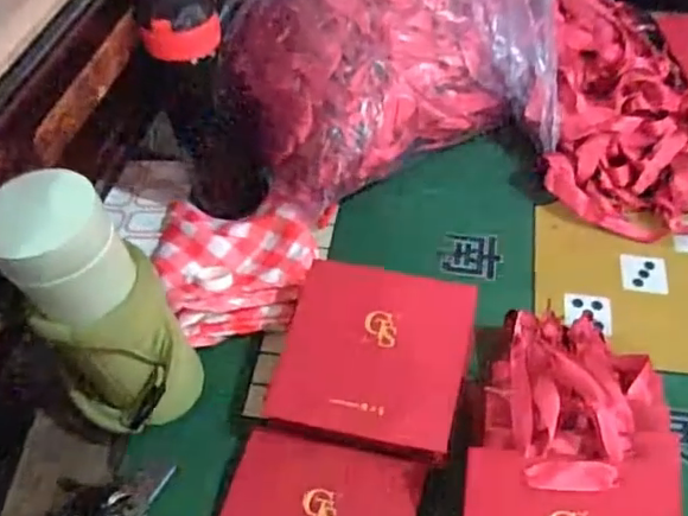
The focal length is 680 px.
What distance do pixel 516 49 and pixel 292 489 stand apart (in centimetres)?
48.1

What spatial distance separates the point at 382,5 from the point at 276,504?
1.496ft

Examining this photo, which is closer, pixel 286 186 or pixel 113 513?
pixel 113 513

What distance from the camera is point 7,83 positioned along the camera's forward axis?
44.4 centimetres

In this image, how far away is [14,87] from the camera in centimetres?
44.7

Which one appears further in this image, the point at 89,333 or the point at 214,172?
the point at 214,172

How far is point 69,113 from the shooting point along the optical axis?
49.4 cm

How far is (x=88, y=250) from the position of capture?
42.1 centimetres

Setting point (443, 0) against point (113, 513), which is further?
point (443, 0)

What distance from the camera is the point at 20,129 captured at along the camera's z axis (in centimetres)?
45.2

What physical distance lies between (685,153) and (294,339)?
45.4 cm

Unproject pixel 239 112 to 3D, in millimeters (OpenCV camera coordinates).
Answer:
(-93, -132, 643)

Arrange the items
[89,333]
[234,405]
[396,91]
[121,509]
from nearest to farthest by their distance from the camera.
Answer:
1. [89,333]
2. [121,509]
3. [234,405]
4. [396,91]

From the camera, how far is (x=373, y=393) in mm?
510

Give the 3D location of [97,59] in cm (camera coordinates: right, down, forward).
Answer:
(-17.3, -14.0, 51.6)

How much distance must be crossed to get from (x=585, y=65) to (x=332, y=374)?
17.52 inches

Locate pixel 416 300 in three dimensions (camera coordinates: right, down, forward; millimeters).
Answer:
(59, 34, 536)

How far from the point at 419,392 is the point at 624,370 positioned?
16.0 centimetres

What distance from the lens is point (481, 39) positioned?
27.58 inches

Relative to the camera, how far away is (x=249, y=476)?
1.655ft

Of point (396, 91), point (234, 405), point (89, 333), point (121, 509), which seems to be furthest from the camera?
point (396, 91)

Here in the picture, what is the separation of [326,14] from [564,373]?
1.304ft

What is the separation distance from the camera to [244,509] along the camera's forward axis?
0.494 m
